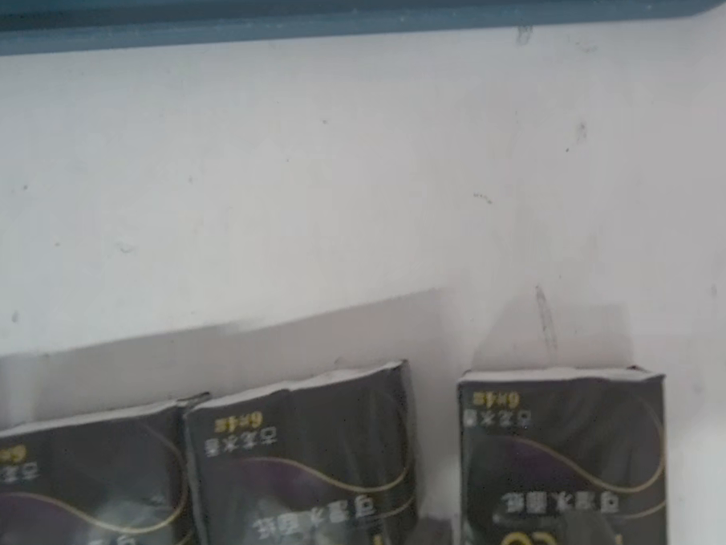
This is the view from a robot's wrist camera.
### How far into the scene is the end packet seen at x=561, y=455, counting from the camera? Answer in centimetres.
11.7 centimetres

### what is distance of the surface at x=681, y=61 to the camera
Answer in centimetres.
13.5 centimetres

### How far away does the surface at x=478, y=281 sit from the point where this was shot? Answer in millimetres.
143 millimetres

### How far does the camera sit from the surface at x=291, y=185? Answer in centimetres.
15.0 centimetres

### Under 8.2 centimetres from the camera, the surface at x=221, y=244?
no

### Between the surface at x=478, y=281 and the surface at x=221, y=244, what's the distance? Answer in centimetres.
6.9 centimetres

